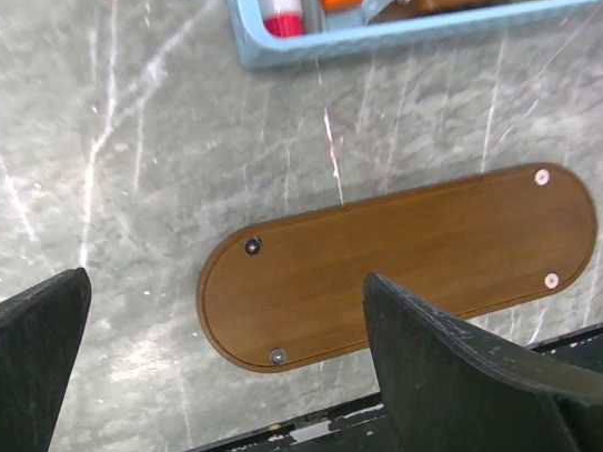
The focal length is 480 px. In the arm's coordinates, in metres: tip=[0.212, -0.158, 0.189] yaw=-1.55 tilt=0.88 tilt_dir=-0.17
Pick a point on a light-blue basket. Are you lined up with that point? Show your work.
Light-blue basket: at (267, 51)
Spot straight below the gripper: (173, 241)
Offset right in the picture: about 0.045 m
Offset up in the picture: about 0.113 m
Picture right, in the arm's axes = (cos(yaw), sin(yaw)) = (cos(-1.55), sin(-1.55)) = (0.021, -1.000)
Picture up, in the arm's axes = (-sin(yaw), cos(yaw)) = (1.000, 0.021)
Move = offset right * picture right + offset up * picture up = 0.045 * (0.021, -1.000) + 0.113 * (1.000, 0.021) = (0.114, -0.043) m
Goal = tip + move = (0.212, -0.158) + (0.114, -0.043) = (0.326, -0.201) m
Distance to move = sqrt(0.114^2 + (-0.043)^2) = 0.122 m
Lined up (within 0.02 m)? 0.122 >= 0.02, so no
